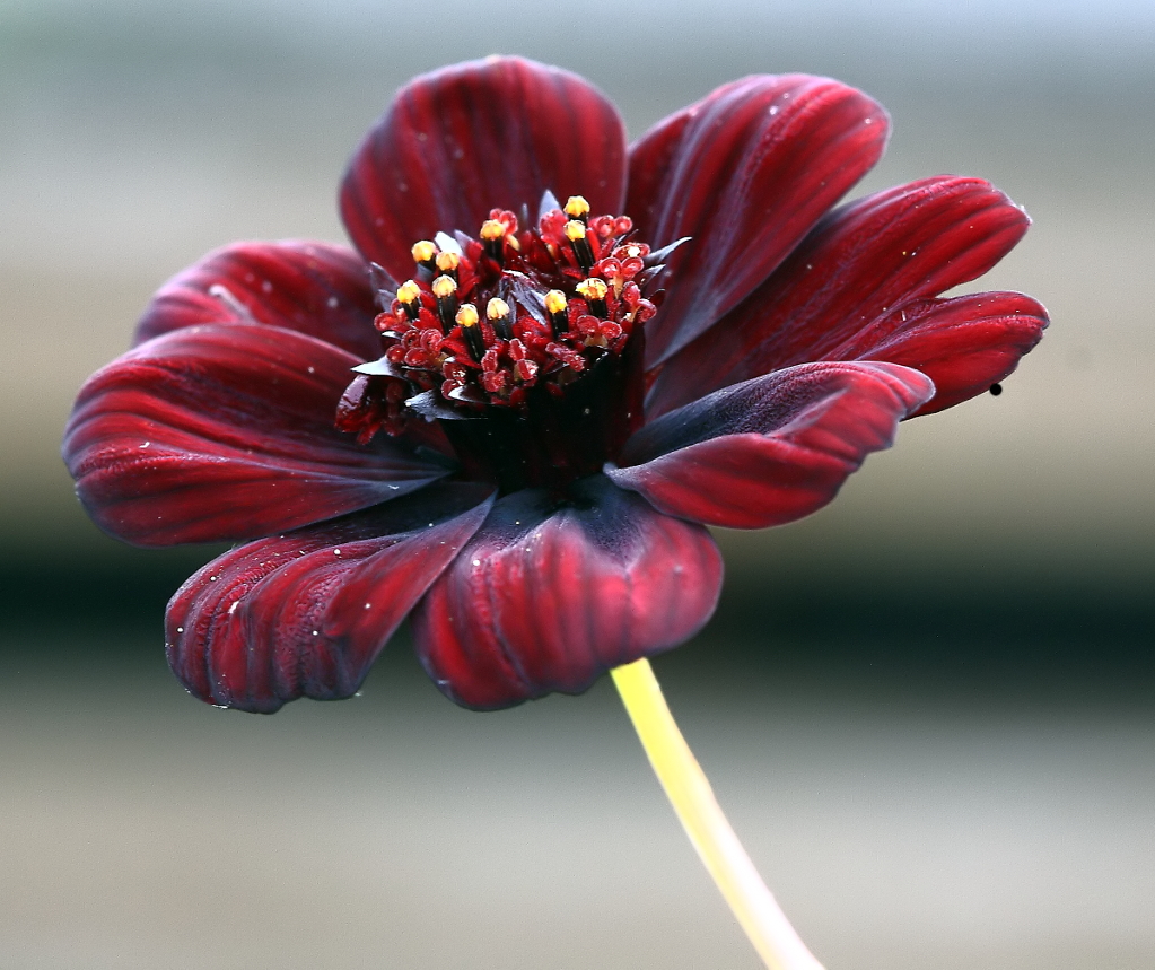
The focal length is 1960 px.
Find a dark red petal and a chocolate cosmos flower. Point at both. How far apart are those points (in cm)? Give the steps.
Dark red petal: at (227, 439), depth ≈ 8.5 cm
Chocolate cosmos flower: at (535, 384), depth ≈ 8.0 cm
Offset in the image plane ≈ 1.4 cm
Depth offset = 8.5 - 8.0 = 0.5 cm
Distance = sqrt(offset in the image plane^2 + depth offset^2) = sqrt(1.4^2 + 0.5^2) = 1.5 cm
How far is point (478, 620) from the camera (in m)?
0.07
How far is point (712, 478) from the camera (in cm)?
7.1
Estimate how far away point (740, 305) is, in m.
0.09
